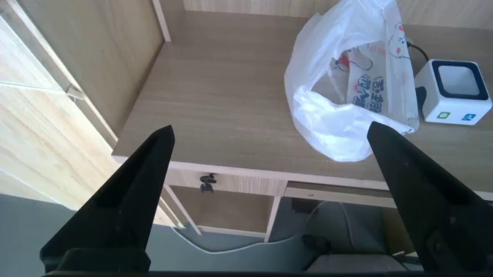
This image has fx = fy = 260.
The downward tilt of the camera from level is 56 deg.
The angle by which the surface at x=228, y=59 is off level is 0 deg.
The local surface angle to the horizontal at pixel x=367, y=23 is 84 deg.
